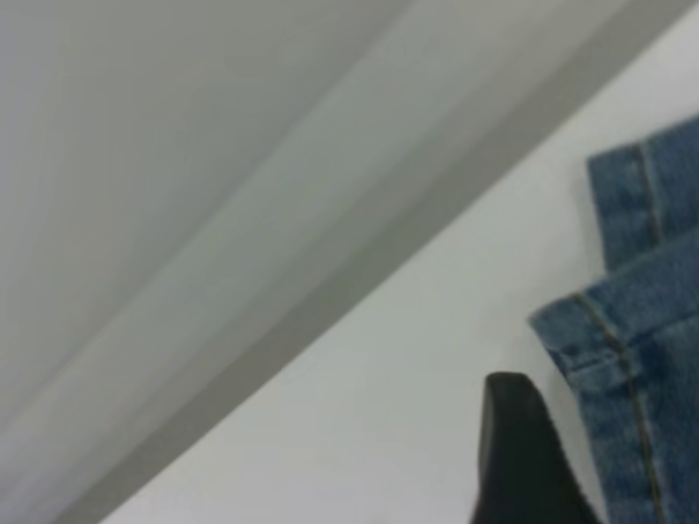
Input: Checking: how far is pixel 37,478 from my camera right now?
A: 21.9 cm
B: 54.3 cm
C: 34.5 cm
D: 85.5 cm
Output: C: 34.5 cm
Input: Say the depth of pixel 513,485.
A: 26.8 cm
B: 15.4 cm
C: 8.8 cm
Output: C: 8.8 cm
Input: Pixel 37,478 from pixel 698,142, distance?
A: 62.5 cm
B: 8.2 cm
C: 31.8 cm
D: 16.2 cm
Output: C: 31.8 cm
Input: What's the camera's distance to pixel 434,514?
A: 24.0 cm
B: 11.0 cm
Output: A: 24.0 cm
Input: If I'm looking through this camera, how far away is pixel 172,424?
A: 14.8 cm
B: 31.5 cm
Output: B: 31.5 cm
